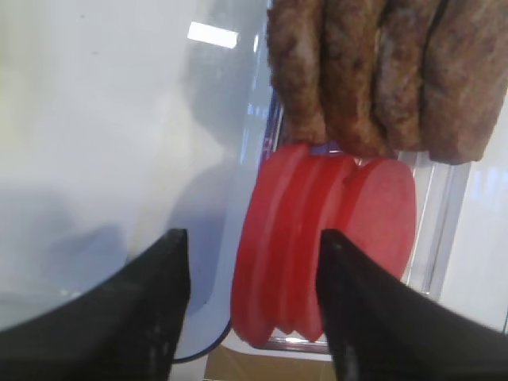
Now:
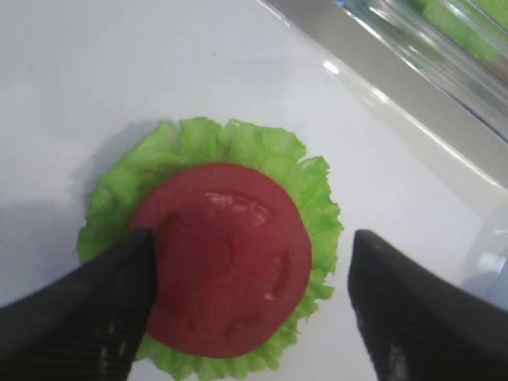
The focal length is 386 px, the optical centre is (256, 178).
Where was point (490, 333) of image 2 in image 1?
on the gripper
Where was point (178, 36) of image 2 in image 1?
out of view
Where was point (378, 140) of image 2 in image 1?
out of view
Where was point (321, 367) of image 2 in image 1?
[66, 140]
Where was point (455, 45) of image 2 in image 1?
out of view
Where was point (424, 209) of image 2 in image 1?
out of view
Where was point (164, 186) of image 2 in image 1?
out of view
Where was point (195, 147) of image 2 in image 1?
out of view
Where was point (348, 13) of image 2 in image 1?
out of view
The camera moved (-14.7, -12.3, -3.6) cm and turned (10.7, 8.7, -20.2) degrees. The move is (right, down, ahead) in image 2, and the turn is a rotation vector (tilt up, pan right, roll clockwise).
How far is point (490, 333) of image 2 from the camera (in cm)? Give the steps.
Same point in image 1: it moves with the camera, so can't triangulate
Depth by eye ≈ 6.2 cm
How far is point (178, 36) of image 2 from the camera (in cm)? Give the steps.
Same point in image 1: out of view, so can't triangulate
Depth by eye ≈ 18.5 cm
